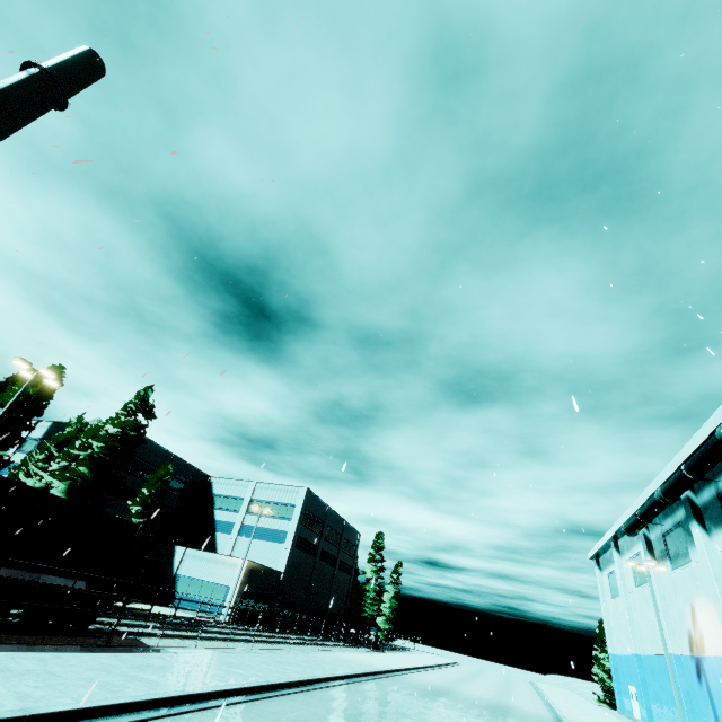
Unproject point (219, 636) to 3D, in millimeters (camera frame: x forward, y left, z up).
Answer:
(22766, 8928, -17394)

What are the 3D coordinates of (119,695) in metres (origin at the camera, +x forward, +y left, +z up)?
(8.74, 5.86, -8.10)

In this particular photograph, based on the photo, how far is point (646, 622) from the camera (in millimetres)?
32812

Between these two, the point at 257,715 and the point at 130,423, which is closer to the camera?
the point at 257,715

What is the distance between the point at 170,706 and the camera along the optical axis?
9.48 metres

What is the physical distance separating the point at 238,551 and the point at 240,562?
1053 centimetres

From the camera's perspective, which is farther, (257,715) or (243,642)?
(243,642)

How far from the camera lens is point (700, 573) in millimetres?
24109

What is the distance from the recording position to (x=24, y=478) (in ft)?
79.8

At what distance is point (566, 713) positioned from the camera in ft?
86.3

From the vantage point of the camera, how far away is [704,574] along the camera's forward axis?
929 inches

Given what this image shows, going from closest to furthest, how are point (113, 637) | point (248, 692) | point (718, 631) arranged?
1. point (248, 692)
2. point (113, 637)
3. point (718, 631)

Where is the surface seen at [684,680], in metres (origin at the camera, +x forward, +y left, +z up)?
(26.16, -23.42, -23.17)

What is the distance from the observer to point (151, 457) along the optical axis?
44312 mm

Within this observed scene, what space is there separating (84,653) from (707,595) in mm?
33832

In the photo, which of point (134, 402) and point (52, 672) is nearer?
point (52, 672)

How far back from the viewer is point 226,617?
32188mm

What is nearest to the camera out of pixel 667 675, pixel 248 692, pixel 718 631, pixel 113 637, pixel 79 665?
pixel 79 665

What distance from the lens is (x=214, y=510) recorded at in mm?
49812

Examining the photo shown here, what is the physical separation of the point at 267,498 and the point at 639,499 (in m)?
41.1

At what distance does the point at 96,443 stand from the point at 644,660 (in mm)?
50761

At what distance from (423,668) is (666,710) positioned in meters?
20.1

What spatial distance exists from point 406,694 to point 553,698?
26470 mm
